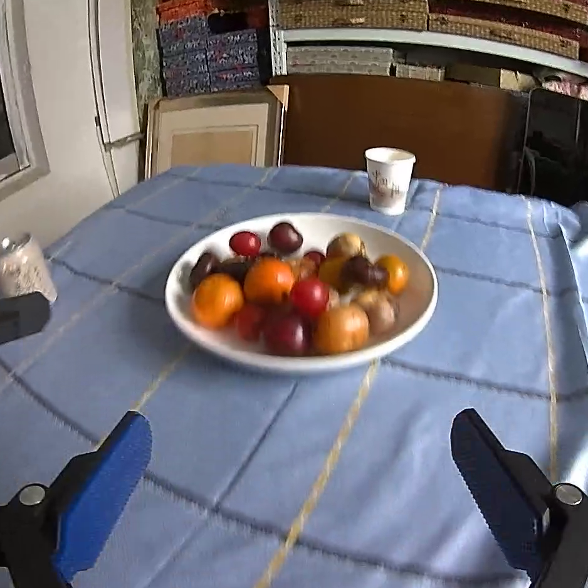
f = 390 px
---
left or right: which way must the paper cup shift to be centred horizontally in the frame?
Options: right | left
left
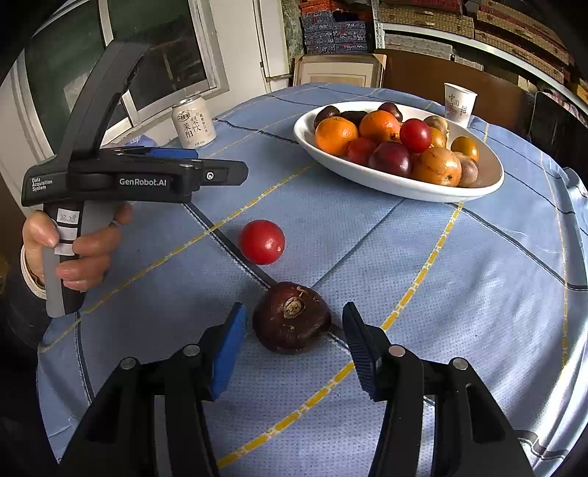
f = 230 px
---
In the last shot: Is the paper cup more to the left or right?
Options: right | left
right
